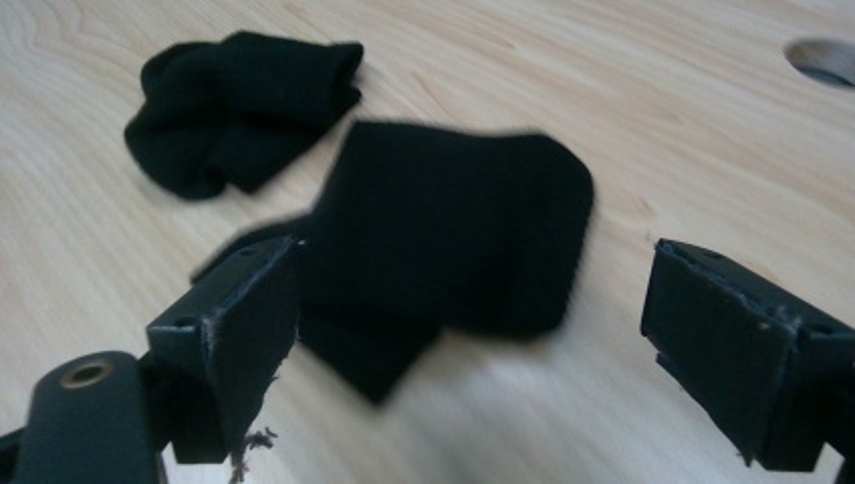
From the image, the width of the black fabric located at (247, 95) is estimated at 8.6 centimetres.
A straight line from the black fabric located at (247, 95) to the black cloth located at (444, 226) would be 11.3 centimetres long.
